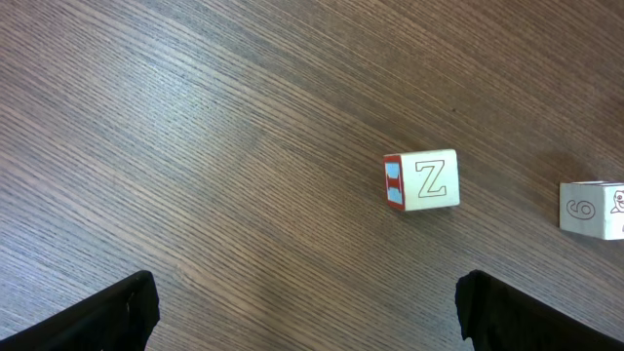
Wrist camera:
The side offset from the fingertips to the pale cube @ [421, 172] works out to 5.6 centimeters right.
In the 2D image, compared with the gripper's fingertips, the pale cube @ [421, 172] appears higher.
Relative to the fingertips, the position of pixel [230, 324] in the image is lower.
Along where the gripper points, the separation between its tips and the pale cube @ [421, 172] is 7.7 centimeters.
